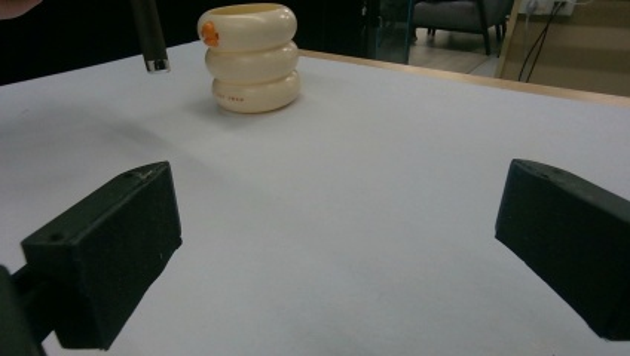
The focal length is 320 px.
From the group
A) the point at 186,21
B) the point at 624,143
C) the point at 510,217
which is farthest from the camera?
the point at 186,21

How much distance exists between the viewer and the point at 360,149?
287 millimetres

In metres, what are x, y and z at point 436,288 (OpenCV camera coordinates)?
(0.063, 0.056, 0.165)

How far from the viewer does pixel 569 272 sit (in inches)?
2.83

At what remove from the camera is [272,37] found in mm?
319

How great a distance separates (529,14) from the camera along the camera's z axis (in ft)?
4.064

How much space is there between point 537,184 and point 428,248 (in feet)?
0.380

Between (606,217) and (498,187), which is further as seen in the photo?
(498,187)

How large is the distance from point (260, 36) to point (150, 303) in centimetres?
25.3

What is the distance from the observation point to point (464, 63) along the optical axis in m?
2.789

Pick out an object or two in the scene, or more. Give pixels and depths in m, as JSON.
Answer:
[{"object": "cream holder", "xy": [251, 57], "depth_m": 0.324}]

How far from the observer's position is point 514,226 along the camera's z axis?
0.283ft

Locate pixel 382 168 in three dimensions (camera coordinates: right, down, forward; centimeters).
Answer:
(5.5, -0.8, 25.9)

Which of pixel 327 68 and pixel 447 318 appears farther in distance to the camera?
pixel 327 68

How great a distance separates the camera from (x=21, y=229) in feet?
0.724

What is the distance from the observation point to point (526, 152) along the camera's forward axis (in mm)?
266

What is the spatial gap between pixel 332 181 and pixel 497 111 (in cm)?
20.9

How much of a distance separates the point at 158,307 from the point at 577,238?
0.175 meters
